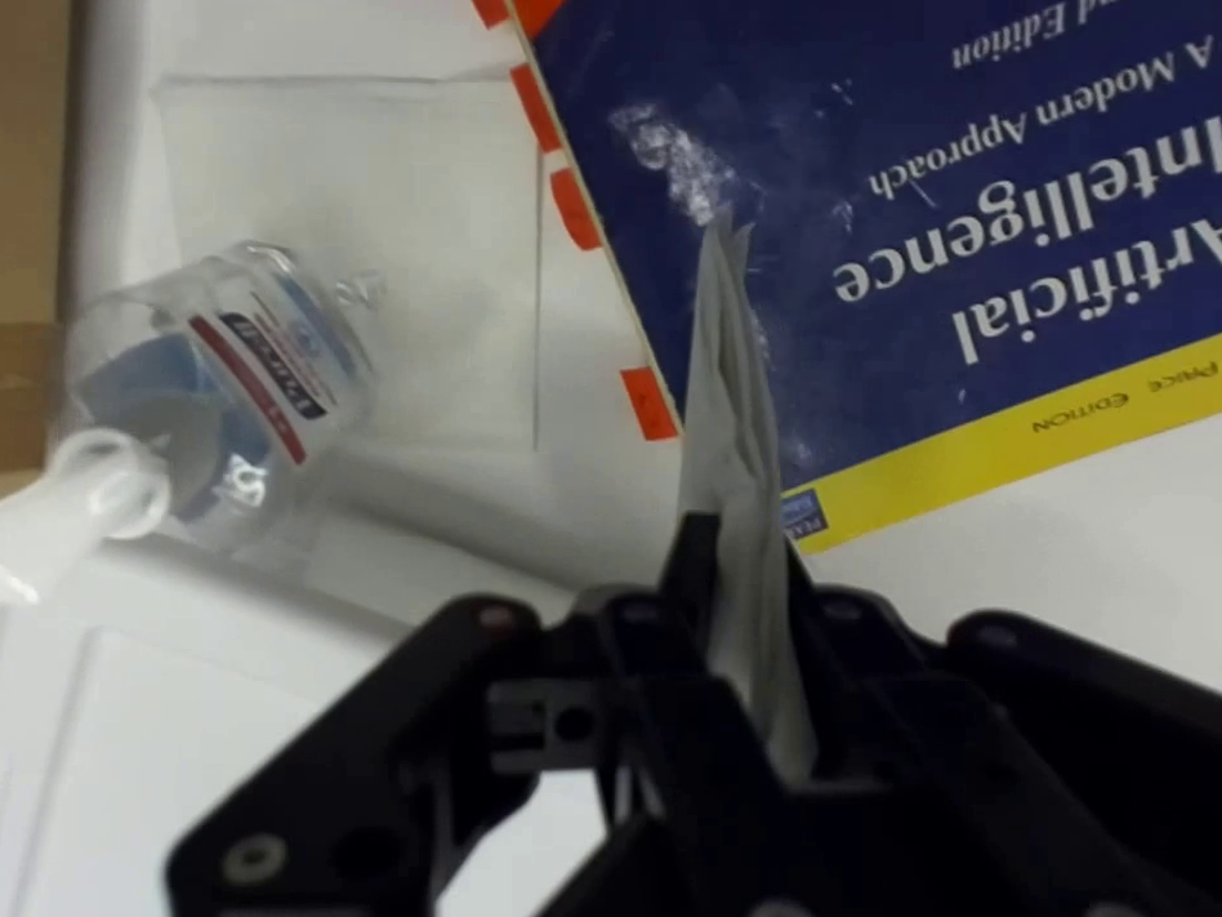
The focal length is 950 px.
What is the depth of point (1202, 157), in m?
0.26
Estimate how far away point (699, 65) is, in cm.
25.9
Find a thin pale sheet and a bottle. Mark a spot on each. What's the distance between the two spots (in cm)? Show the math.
Thin pale sheet: pixel (369, 172), depth ≈ 31.3 cm
Bottle: pixel (219, 375), depth ≈ 23.8 cm
Offset in the image plane ≈ 7.8 cm
Depth offset = 31.3 - 23.8 = 7.5 cm
Distance = sqrt(offset in the image plane^2 + depth offset^2) = sqrt(7.8^2 + 7.5^2) = 10.8 cm
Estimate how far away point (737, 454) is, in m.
0.16
